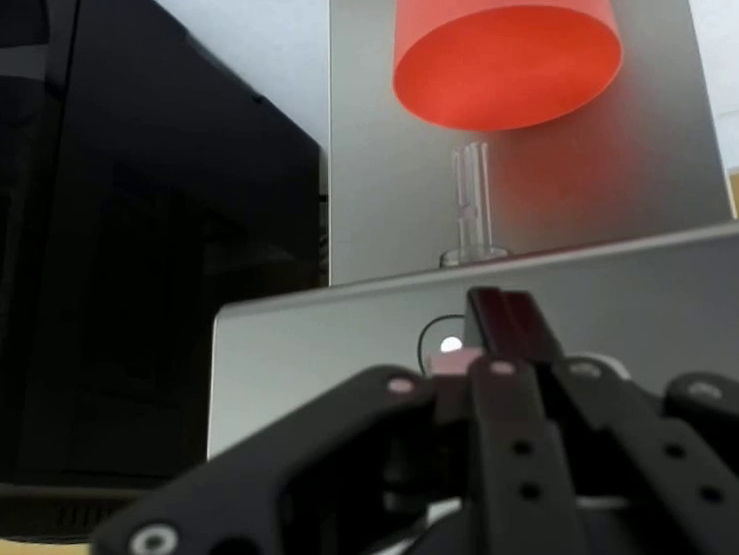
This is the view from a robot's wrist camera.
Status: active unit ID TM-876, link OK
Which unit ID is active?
TM-876

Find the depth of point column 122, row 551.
It's 8.3 centimetres away.

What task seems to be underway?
Unclear from this view

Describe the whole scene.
A dark gripper reaches up from the bottom of the view toward grey, metallic-looking surfaces. A bright orange-red, cup-like object is at the top, with a clear tube-like object below it. A large, glossy black object fills much of the left side.

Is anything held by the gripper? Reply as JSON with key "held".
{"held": "unclear"}

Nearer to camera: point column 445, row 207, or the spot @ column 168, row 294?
I'd say point column 445, row 207.

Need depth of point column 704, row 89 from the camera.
30.1 centimetres from the camera.

